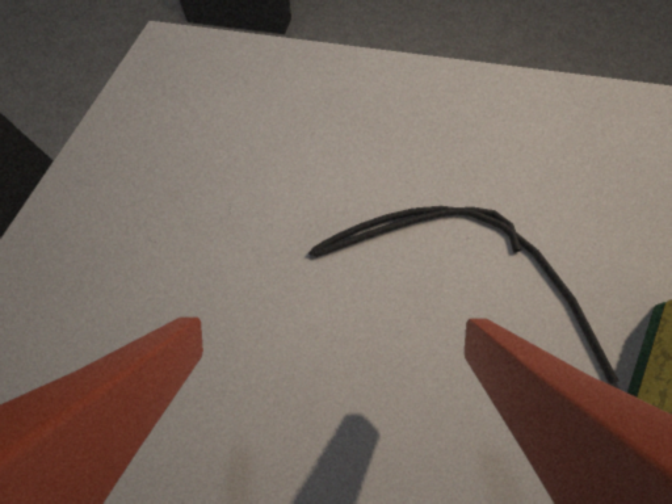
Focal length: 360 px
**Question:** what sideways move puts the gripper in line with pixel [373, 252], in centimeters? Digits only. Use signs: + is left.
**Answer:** -2.0

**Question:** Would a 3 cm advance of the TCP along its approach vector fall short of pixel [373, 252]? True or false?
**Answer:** true

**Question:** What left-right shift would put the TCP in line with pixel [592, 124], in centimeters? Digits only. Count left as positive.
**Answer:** -15.9

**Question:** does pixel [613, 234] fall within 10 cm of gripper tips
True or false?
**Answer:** false

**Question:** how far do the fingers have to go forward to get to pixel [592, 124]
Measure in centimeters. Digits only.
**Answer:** 11.8

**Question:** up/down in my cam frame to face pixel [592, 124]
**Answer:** up

